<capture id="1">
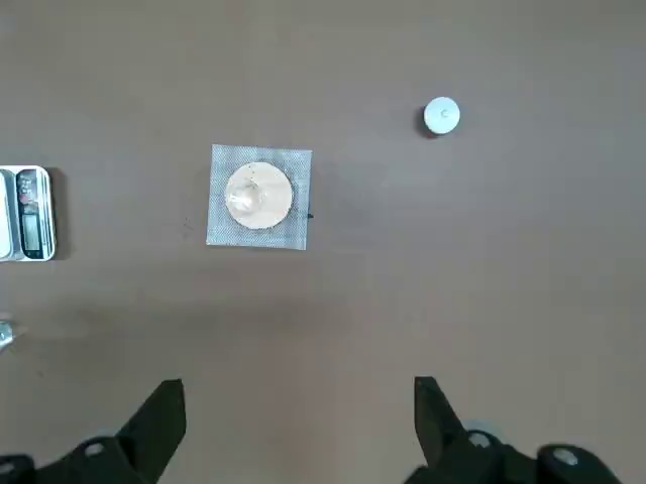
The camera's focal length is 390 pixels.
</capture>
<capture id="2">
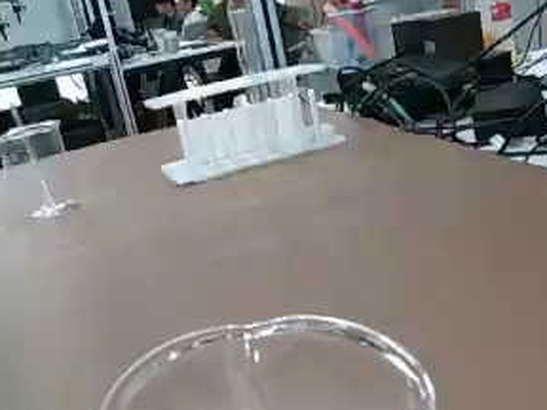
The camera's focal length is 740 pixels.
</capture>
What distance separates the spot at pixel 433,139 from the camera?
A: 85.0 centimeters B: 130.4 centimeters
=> A
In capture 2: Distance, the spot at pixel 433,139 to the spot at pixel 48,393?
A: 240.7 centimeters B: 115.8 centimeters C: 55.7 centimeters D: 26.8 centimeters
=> C
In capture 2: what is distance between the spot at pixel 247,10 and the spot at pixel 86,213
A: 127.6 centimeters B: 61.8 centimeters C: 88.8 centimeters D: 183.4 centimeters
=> B
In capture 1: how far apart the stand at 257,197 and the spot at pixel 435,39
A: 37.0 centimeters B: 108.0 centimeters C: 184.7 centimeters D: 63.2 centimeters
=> A
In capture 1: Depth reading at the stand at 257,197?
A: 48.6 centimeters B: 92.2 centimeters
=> A
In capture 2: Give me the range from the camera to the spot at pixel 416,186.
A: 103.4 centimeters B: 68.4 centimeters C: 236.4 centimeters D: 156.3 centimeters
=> B
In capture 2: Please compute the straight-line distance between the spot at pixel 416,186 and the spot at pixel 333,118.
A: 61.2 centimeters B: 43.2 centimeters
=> B
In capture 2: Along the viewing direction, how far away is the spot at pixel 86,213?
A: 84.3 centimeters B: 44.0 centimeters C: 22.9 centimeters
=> A
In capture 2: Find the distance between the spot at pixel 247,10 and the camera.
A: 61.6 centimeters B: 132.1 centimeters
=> B
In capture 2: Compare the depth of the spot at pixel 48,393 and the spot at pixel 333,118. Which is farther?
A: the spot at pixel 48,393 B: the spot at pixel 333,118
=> B
